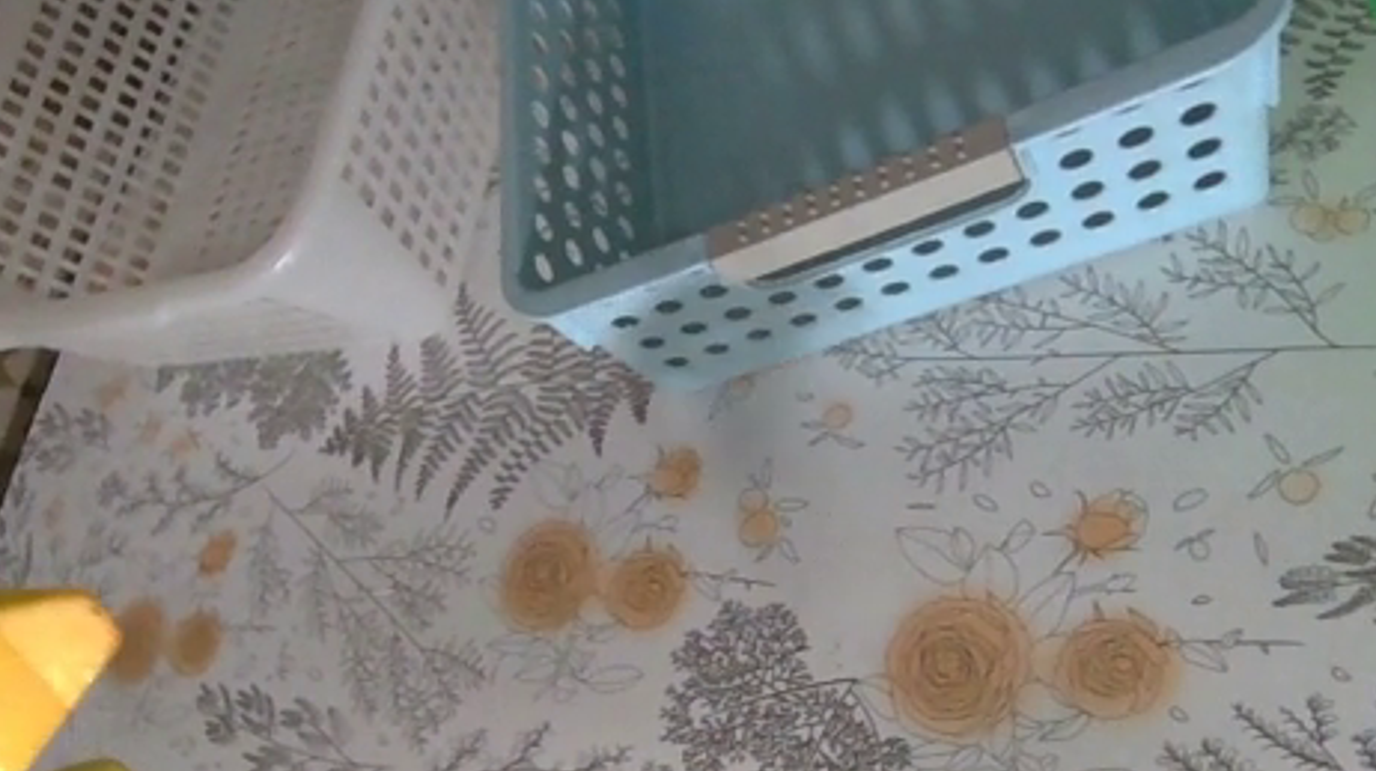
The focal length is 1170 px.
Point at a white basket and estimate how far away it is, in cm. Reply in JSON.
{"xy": [224, 126], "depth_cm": 58.0}
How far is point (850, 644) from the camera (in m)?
0.337
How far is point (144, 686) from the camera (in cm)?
48.2
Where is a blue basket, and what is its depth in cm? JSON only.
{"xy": [853, 75], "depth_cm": 40.0}
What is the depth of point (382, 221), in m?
0.385
